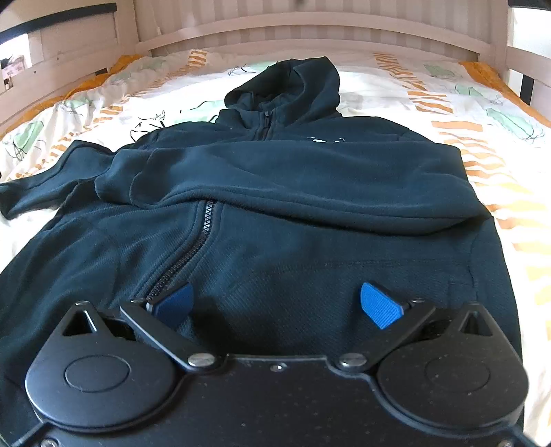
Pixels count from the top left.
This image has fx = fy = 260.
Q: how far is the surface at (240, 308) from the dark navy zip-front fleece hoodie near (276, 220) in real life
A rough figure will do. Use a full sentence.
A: distance from the dark navy zip-front fleece hoodie near (276, 220) to the surface at (240, 308) is roughly 7 cm
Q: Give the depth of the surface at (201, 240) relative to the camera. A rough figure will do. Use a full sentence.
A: From where the picture was taken, the surface at (201, 240) is about 18 cm away.
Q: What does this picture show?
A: A dark navy zip-up hoodie lies on a bed with patterned white bedding, one sleeve folded across it, with a black gripper with blue pads in the foreground.
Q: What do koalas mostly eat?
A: Eucalyptus leaves
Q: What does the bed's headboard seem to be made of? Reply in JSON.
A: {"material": "wood"}
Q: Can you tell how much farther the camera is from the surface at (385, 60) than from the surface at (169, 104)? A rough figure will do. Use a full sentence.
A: In this image, the surface at (385, 60) is behind the surface at (169, 104) by roughly 24 cm.
